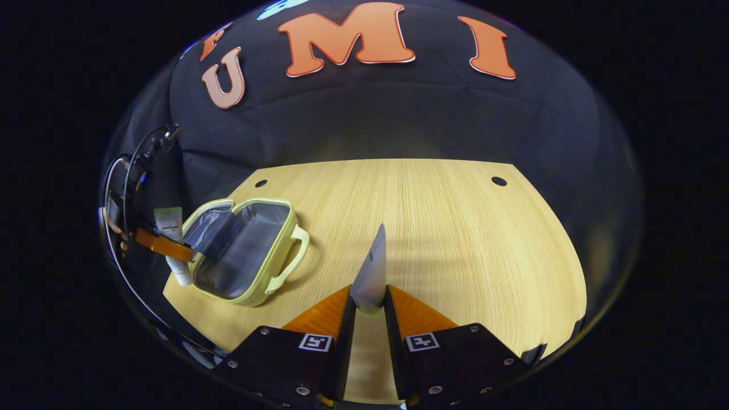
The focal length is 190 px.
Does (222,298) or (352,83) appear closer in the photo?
(222,298)

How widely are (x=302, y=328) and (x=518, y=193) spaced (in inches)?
24.32

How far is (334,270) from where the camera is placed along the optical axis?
32.5 centimetres

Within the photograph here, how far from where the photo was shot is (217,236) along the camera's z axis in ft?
1.140

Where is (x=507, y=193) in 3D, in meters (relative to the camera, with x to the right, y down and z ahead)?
(0.417, -0.056, 0.415)

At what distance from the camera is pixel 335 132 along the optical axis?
553 millimetres

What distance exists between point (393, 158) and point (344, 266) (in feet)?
1.502

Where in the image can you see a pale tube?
(373, 273)

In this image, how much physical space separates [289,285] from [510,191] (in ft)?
2.100

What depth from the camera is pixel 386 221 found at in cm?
40.7

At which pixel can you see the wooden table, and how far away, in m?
(456, 239), 0.339 m

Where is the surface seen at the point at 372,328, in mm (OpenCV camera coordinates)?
(12, 204, 226)

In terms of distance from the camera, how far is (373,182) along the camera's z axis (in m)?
0.535

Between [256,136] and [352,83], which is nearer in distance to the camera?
[352,83]

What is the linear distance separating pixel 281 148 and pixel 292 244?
467 mm

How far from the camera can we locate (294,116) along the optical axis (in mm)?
501

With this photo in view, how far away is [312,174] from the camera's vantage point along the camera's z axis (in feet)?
2.077

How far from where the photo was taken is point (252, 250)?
1.224 ft

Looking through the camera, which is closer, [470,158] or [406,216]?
[406,216]
